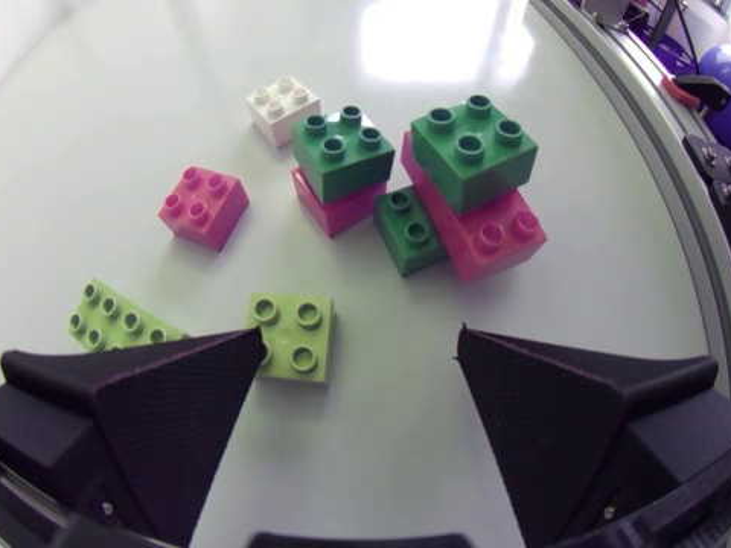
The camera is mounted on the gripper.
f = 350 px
The camera sees point <573, 181> at a depth of 6.8 in.
The camera's distance to point <92, 181> is greater than its distance to point <276, 331> by 2.0 in.
The distance between the camera and point <224, 98> comes out to 7.7 in.
The estimated depth of point <250, 102> from the camera is 6.6 in.
